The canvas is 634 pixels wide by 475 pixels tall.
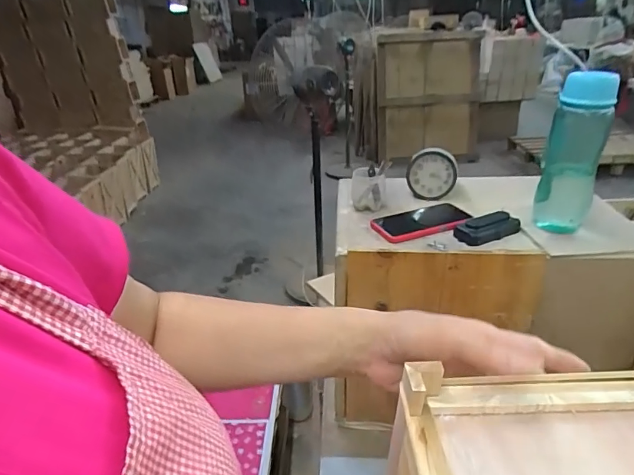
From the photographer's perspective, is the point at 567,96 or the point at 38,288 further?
the point at 567,96

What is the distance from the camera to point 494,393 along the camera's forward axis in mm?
317

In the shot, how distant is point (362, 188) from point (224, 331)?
1.518 feet

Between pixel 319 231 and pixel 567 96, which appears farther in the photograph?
pixel 319 231

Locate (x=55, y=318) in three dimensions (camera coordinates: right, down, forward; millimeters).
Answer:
(-131, 41, 218)

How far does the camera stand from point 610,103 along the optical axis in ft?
1.960

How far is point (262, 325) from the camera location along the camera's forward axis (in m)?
0.375

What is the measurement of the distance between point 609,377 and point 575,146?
441 millimetres

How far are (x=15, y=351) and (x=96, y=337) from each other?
0.155 ft

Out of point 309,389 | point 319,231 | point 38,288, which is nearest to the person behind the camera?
point 38,288

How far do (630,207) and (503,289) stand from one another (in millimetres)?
404

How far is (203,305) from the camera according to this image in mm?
394

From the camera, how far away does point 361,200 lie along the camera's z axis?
2.616ft

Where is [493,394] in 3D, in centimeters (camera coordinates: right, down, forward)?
(12.9, 11.5, 31.7)

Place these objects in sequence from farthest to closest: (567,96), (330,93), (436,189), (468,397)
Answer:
(330,93) > (436,189) > (567,96) > (468,397)

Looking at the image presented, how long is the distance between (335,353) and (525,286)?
0.409 metres

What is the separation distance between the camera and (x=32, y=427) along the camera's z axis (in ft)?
0.565

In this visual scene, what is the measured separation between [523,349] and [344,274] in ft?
1.218

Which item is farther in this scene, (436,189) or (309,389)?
(309,389)

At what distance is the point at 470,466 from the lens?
0.278m

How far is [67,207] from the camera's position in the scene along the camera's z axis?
0.282 m

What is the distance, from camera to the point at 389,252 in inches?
25.37

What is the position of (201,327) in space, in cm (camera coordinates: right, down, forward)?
(-10.5, 8.1, 39.0)
